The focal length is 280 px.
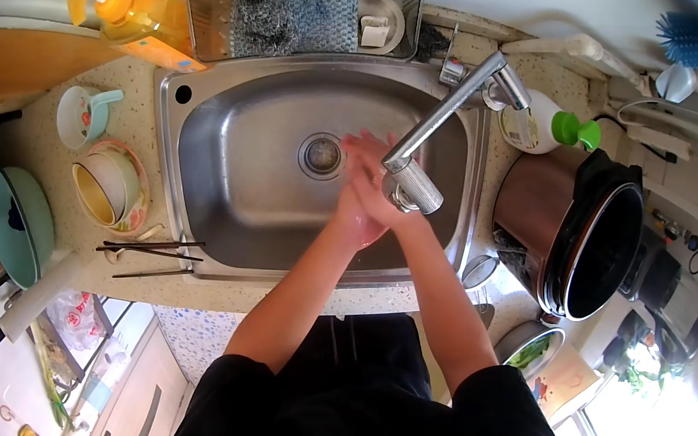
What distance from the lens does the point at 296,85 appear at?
20.72 inches

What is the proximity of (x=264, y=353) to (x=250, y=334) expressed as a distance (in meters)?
0.031

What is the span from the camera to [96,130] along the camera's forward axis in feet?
1.116

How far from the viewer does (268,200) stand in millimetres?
644

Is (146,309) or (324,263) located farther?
(146,309)

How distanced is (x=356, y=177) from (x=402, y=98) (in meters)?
0.273

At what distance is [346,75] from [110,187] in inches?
18.40

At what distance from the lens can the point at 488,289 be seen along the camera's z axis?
1.857 feet

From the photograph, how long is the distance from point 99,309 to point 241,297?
0.804 m

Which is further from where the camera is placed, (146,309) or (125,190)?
(146,309)

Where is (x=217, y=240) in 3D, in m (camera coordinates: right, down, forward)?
(-0.245, 0.042, 0.487)

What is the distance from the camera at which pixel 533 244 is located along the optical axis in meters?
0.403

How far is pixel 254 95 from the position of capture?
525 mm

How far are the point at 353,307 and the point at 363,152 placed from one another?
1.015 feet

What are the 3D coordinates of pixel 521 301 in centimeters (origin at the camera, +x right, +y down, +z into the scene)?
(44.3, 21.1, 60.0)

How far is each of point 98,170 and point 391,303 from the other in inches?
22.43

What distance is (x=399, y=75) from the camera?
39.4 centimetres

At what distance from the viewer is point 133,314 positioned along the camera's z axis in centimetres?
124.2

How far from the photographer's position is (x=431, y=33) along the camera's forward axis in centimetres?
34.6

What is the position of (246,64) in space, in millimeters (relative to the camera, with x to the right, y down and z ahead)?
(-153, -237, 365)
